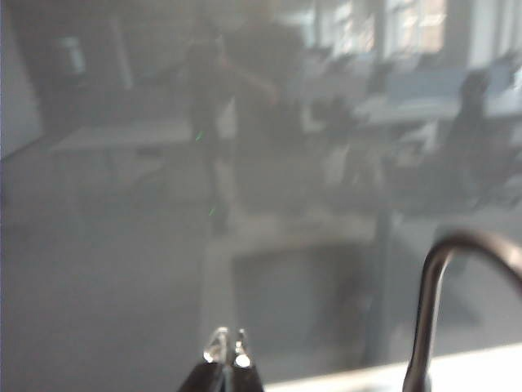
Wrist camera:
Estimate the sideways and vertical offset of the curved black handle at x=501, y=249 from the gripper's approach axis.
right 8.3 in, down 4.6 in
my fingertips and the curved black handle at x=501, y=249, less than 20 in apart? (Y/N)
Y
